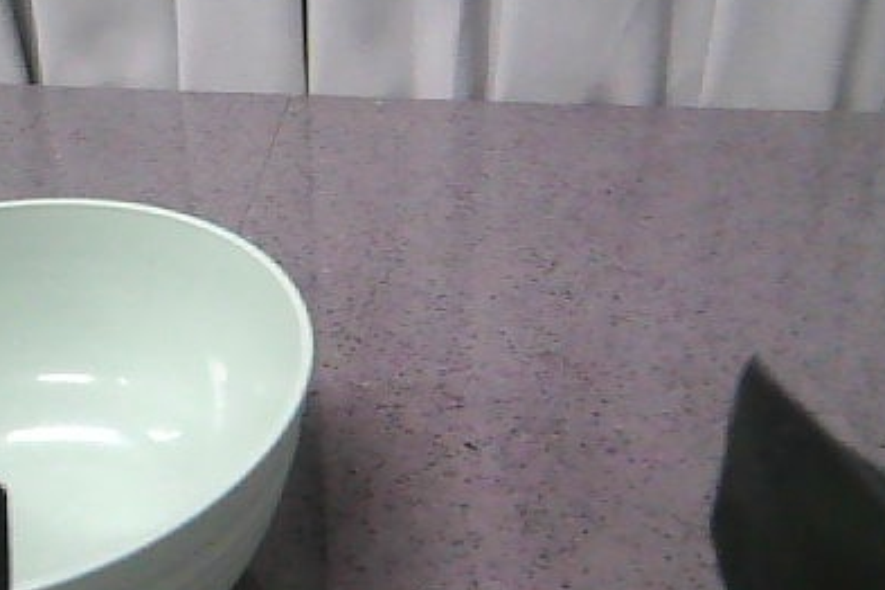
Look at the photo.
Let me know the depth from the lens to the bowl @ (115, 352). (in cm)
42.7
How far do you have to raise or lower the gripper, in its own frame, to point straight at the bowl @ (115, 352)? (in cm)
down by 13.6
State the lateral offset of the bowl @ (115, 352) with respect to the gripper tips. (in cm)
left by 8.8
